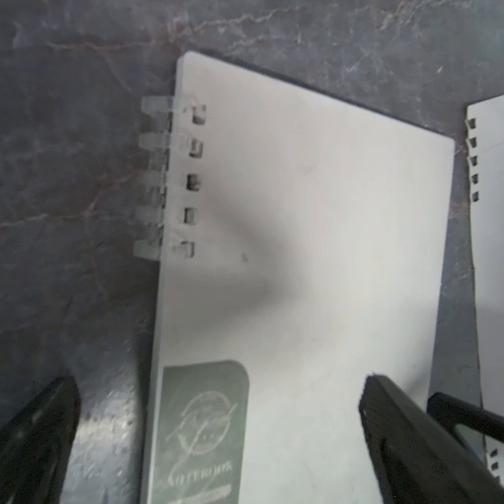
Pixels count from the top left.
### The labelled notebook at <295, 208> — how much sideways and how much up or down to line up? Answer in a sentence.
To line the gripper up with the labelled notebook at <295, 208>, it should move 3.2 centimetres right and 3.0 centimetres up.

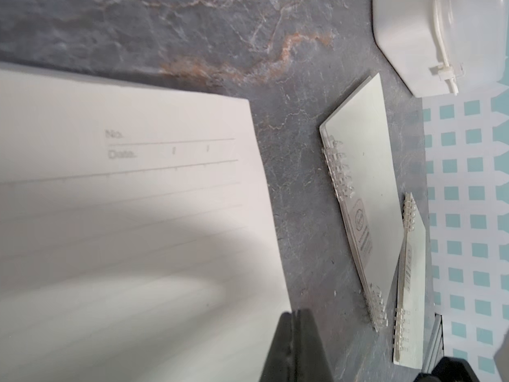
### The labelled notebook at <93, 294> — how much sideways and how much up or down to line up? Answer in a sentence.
To line the gripper up with the labelled notebook at <93, 294>, it should move 5.9 centimetres left and 2.1 centimetres up.

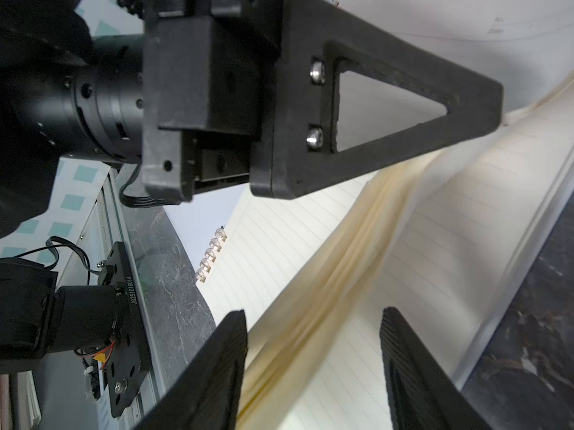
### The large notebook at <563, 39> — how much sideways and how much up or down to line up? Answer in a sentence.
To line the gripper up with the large notebook at <563, 39>, it should move 11.3 centimetres right and 8.5 centimetres up.

